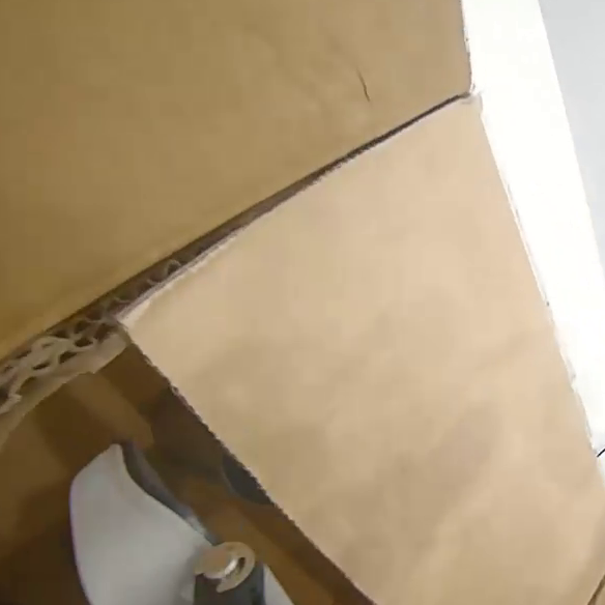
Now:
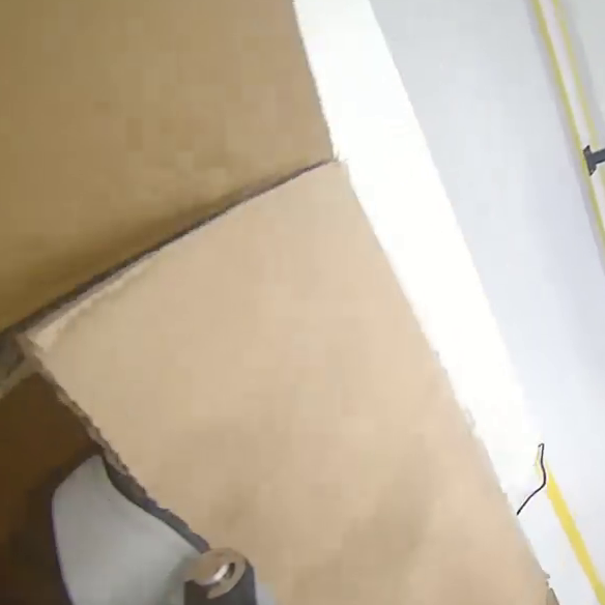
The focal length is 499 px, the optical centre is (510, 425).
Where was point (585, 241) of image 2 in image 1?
out of view
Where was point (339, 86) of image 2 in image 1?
out of view
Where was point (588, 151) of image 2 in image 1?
out of view
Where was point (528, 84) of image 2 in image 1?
out of view
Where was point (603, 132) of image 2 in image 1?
out of view
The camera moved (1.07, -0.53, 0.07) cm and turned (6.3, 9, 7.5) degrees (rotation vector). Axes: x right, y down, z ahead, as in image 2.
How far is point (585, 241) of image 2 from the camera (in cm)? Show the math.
In image 1: out of view, so can't triangulate
Estimated depth ≈ 261.2 cm
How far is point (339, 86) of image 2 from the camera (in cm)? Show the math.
In image 1: out of view, so can't triangulate
Estimated depth ≈ 36.8 cm
